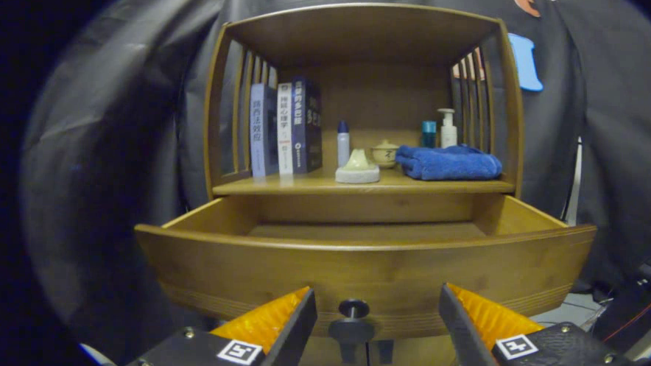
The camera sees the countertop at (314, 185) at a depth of 38.7 centimeters.
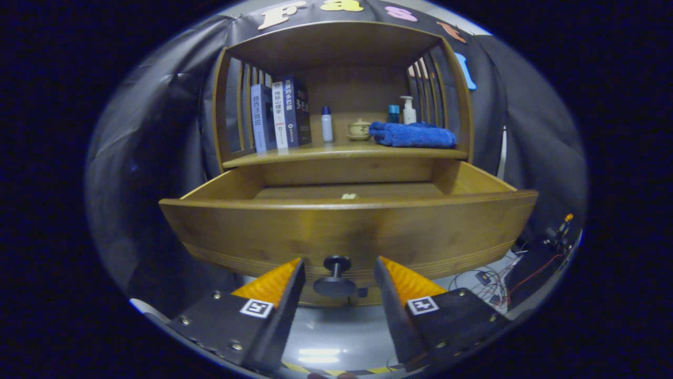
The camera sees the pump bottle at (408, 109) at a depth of 46.0 centimeters.
